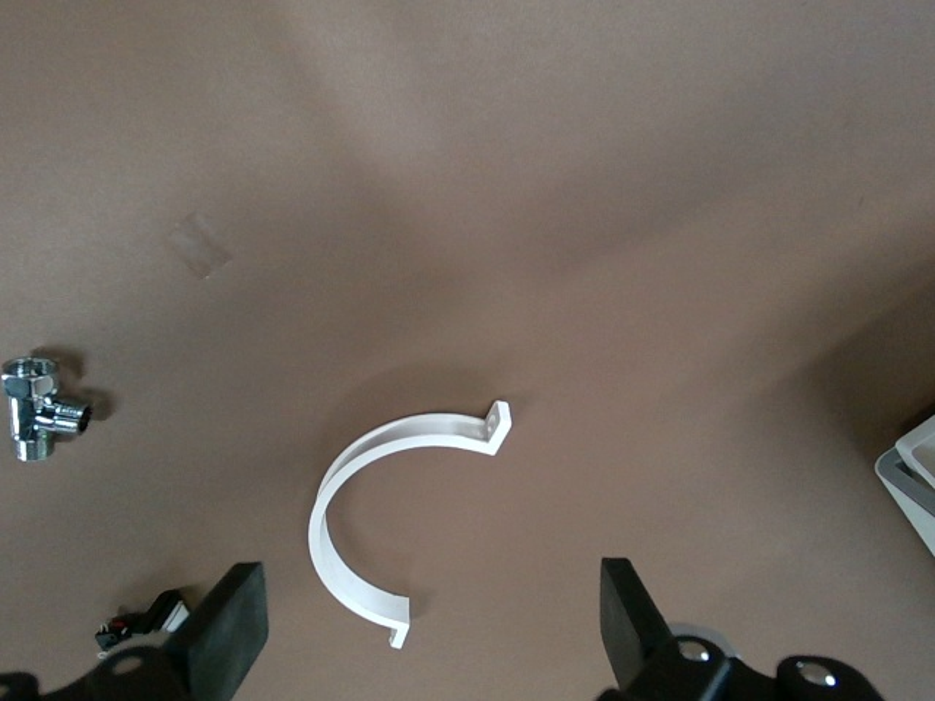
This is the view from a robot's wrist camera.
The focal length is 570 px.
[request] How much lateral travel brings the tool tip in line with the small chrome fitting? (Unit: millimeters) Format: JSON Use signs: + is right.
[reply] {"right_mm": -228}
[request] How much lateral travel brings the tool tip in line with the curved white plastic clip? (Unit: millimeters) Format: JSON Count right as positive.
[reply] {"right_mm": -88}
[request] Self-check: in my camera frame, up or down to aim at the small chrome fitting? Format: JSON
[reply] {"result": "up"}
[request] Would moving the gripper 60 millimetres in its pointing direction leave it still before the small chrome fitting? Format: JSON
[reply] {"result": true}
[request] How far forward until the jaws are level with the curved white plastic clip? (Unit: millimeters) Format: JSON
[reply] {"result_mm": 201}
